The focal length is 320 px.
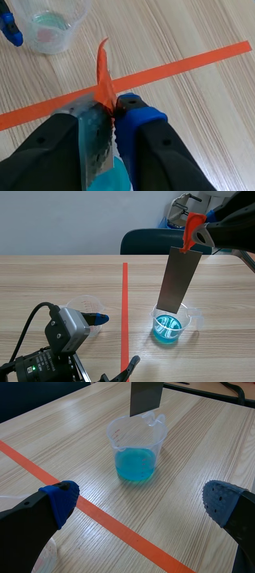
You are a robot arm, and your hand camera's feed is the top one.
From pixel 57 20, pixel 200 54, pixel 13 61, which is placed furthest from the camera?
pixel 200 54

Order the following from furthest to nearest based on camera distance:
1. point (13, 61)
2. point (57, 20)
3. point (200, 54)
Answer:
point (200, 54), point (57, 20), point (13, 61)

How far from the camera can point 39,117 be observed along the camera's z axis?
413 millimetres

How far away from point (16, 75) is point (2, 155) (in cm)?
10.6

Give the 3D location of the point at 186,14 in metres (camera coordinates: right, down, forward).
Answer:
(0.100, -0.136, 0.532)

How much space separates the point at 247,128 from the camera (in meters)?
0.492

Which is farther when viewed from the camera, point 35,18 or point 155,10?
point 155,10

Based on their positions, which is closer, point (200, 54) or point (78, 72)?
point (78, 72)

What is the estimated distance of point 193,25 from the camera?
52.8 cm

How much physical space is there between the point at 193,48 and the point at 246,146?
175mm

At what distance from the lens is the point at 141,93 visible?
1.517 ft

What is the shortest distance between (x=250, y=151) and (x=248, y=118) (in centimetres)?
5.4

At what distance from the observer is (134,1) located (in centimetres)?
51.3

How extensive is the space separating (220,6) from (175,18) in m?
0.099

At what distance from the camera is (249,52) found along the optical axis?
543 millimetres

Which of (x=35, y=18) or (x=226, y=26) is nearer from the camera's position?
(x=35, y=18)

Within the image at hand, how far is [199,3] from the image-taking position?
1.795 feet

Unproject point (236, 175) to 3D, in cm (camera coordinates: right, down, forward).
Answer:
(16.1, 11.9, 46.1)

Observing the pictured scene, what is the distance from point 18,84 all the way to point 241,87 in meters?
0.343

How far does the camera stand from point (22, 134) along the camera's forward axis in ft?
1.315

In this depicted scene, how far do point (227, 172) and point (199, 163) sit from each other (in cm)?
4.6

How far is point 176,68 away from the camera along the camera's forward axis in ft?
1.615

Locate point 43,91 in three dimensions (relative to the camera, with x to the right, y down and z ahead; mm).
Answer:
(-111, -6, 426)
